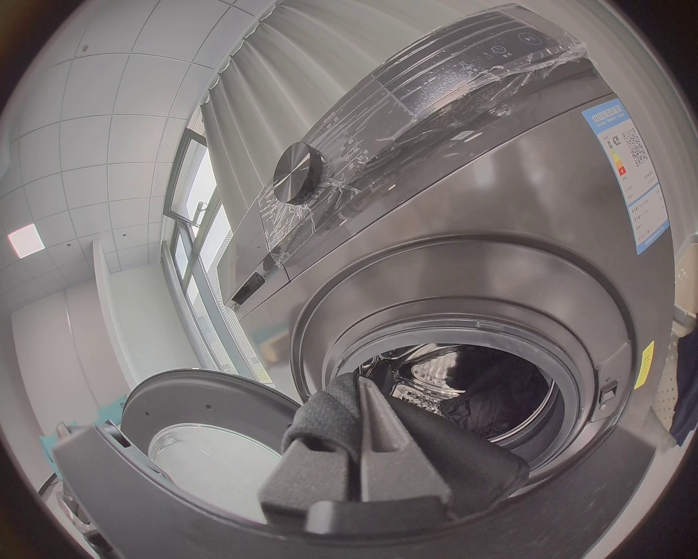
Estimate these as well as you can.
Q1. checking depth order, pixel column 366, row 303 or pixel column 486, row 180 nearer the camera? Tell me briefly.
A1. Pixel column 486, row 180 is closest.

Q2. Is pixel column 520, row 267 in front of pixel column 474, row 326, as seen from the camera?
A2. yes

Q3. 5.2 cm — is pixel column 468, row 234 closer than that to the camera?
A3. no

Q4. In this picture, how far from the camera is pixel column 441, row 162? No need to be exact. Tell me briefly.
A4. Somewhere near 11 cm.

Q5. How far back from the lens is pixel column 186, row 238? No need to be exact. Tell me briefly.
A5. Maybe 222 cm.

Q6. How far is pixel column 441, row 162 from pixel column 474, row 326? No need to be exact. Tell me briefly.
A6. Around 12 cm, point to point.

